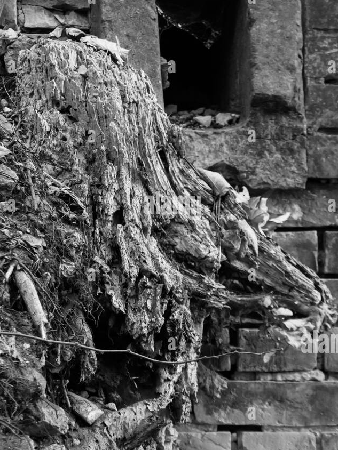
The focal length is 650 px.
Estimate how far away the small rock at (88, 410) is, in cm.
243.0
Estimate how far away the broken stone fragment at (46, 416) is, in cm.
215.0
